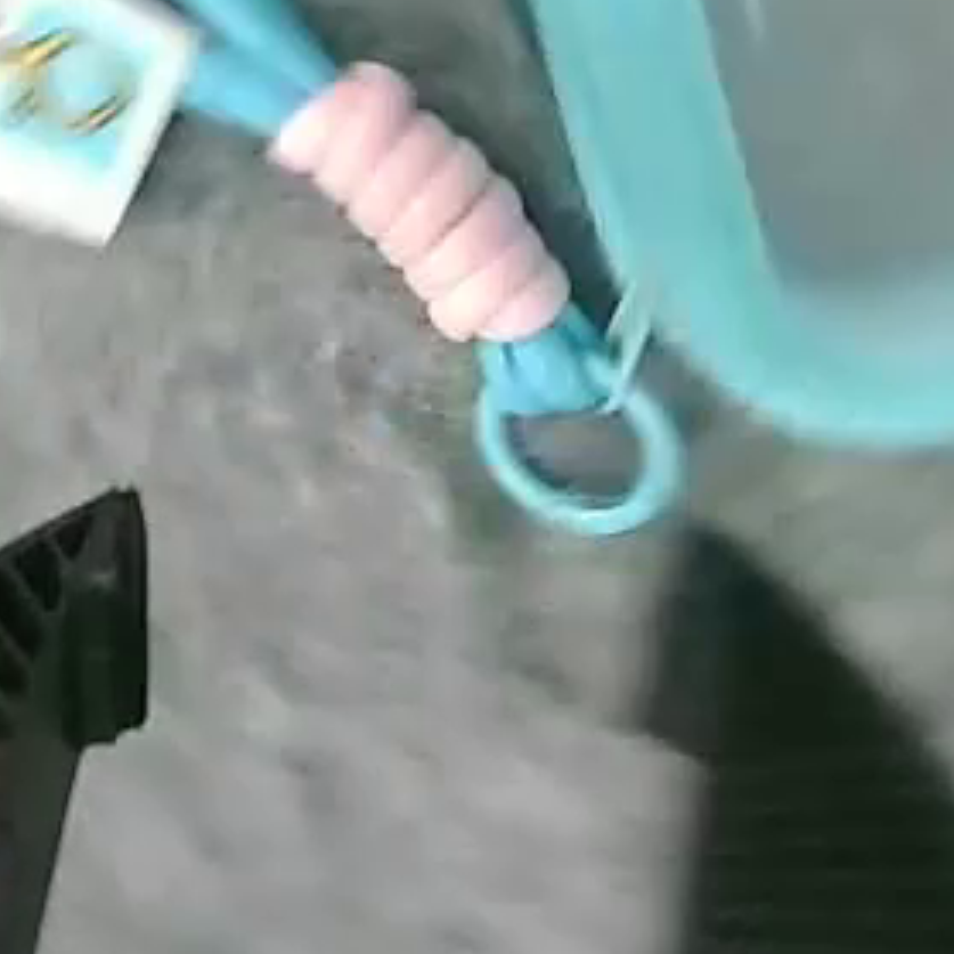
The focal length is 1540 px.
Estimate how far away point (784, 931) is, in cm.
8.4
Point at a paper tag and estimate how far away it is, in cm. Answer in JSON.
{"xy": [39, 76], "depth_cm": 17.7}
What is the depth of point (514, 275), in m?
0.17
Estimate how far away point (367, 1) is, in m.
0.18
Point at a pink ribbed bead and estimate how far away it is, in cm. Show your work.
Location: (412, 182)
Endpoints: (320, 95), (542, 327)
Size in pixels = √((542 − 320)² + (327 − 95)²) = 321 px
True size ≈ 3.7 cm
Distance = focal length × true size / size in pixels = 1540 × 3.7 / 321 = 17.8 cm
